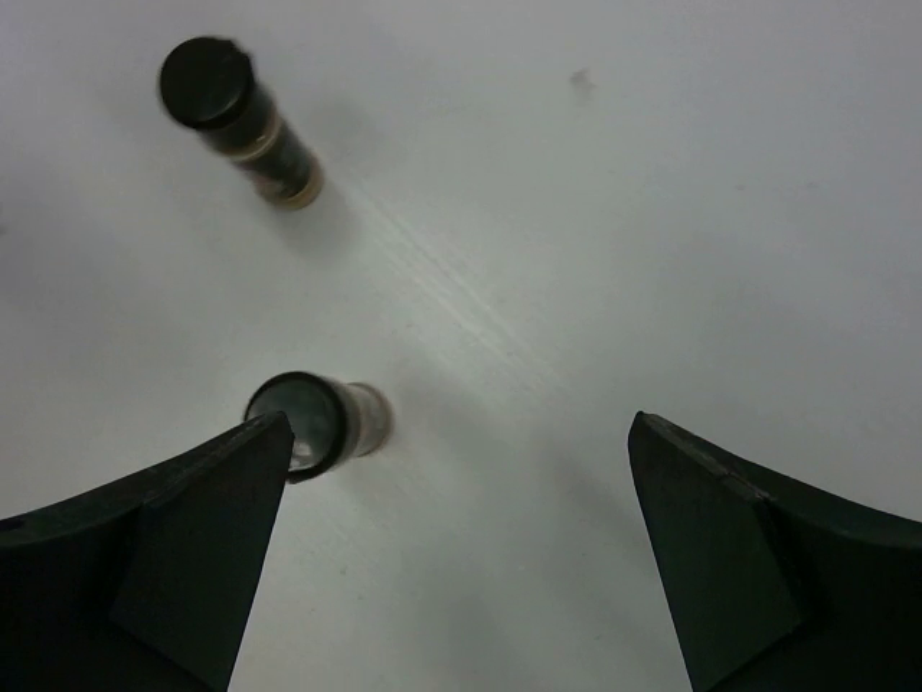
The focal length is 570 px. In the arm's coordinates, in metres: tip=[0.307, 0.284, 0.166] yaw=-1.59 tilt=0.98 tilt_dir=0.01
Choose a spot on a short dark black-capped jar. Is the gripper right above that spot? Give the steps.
Short dark black-capped jar: pixel (212, 94)
Spot straight below the gripper: (474, 419)
Error right in the image ≈ -0.100 m
Error up in the image ≈ 0.129 m
Image right, in the arm's axes = (cos(yaw), sin(yaw)) = (cos(-1.59), sin(-1.59)) = (-0.019, -1.000)
Image up, in the arm's axes = (-sin(yaw), cos(yaw)) = (1.000, -0.019)
Move = error right * image right + error up * image up = -0.100 * (-0.019, -1.000) + 0.129 * (1.000, -0.019) = (0.131, 0.098) m
Goal = tip + move = (0.307, 0.284) + (0.131, 0.098) = (0.438, 0.382) m
Distance to move = sqrt(0.131^2 + 0.098^2) = 0.164 m
Lined up (within 0.02 m)? 0.164 >= 0.02, so no
